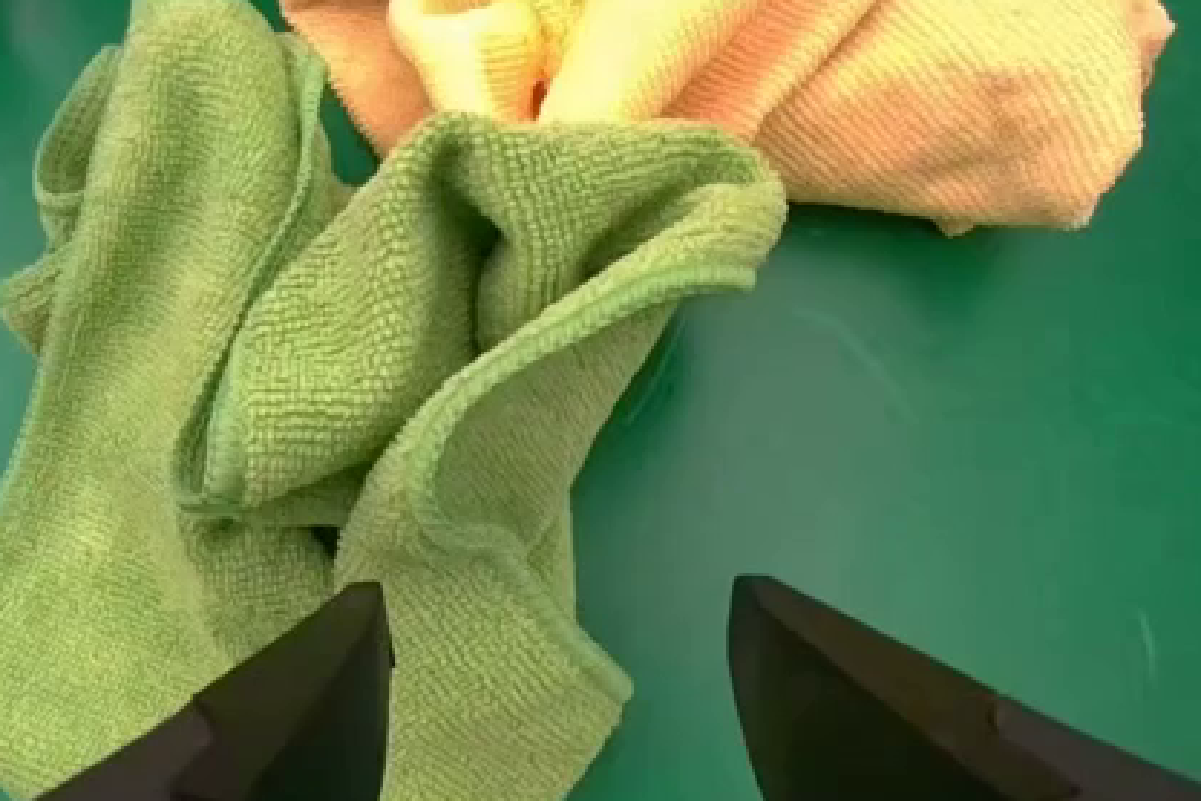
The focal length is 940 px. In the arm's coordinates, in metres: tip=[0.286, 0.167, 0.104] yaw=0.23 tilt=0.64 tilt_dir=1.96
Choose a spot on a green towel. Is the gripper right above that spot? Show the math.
Green towel: at (338, 361)
Spot straight below the gripper: (566, 676)
Offset right in the picture ~ -0.037 m
Offset up in the picture ~ 0.050 m
Picture right, in the arm's axes = (cos(yaw), sin(yaw)) = (cos(0.23), sin(0.23)) = (0.974, 0.228)
Picture up, in the arm's axes = (-sin(yaw), cos(yaw)) = (-0.228, 0.974)
Move = offset right * picture right + offset up * picture up = -0.037 * (0.974, 0.228) + 0.050 * (-0.228, 0.974) = (-0.047, 0.040) m
Goal = tip + move = (0.286, 0.167) + (-0.047, 0.040) = (0.239, 0.207) m
Length of the move = sqrt((-0.047)**2 + 0.040**2) = 0.062 m
Lined up (within 0.02 m)? 0.062 >= 0.02, so no
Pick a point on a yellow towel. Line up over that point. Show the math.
Yellow towel: at (925, 82)
Spot straight below the gripper: (566, 676)
Offset right in the picture ~ 0.076 m
Offset up in the picture ~ 0.116 m
Picture right, in the arm's axes = (cos(yaw), sin(yaw)) = (cos(0.23), sin(0.23)) = (0.974, 0.228)
Picture up, in the arm's axes = (-sin(yaw), cos(yaw)) = (-0.228, 0.974)
Move = offset right * picture right + offset up * picture up = 0.076 * (0.974, 0.228) + 0.116 * (-0.228, 0.974) = (0.048, 0.130) m
Goal = tip + move = (0.286, 0.167) + (0.048, 0.130) = (0.334, 0.297) m
Length of the move = sqrt(0.048**2 + 0.130**2) = 0.139 m
Lined up to begin with (within 0.02 m)? 0.139 >= 0.02, so no
